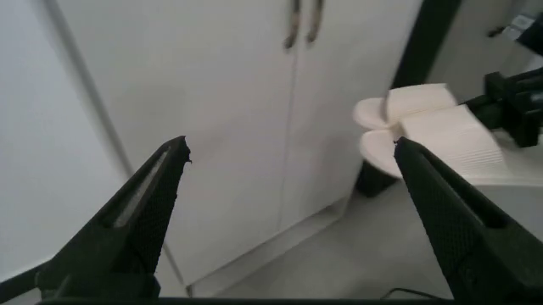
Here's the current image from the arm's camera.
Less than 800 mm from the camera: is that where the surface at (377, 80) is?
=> Yes.
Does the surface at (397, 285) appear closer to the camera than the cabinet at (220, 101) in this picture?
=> No.
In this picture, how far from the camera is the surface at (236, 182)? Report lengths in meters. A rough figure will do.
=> 0.34 m.
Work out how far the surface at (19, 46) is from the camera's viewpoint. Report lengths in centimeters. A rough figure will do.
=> 15 cm.
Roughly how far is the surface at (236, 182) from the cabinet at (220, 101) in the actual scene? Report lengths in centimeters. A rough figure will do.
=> 12 cm.
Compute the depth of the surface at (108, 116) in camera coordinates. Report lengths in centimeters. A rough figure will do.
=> 20 cm.
